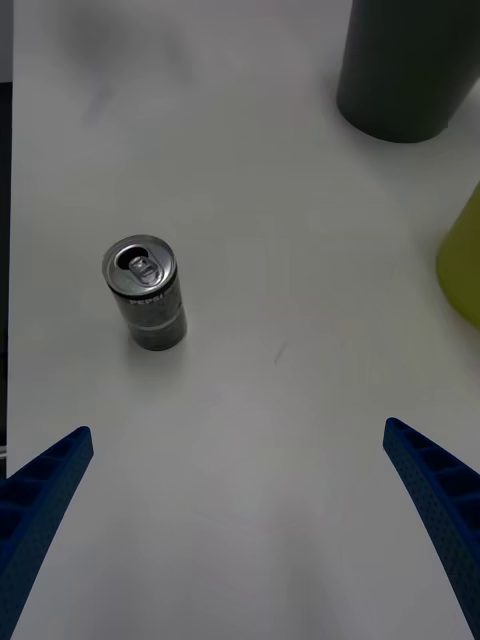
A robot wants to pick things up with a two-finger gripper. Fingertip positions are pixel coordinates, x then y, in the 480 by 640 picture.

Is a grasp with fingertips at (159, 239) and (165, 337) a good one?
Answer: Yes

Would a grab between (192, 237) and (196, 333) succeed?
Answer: No

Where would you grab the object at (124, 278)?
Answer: [[97, 298], [191, 274]]

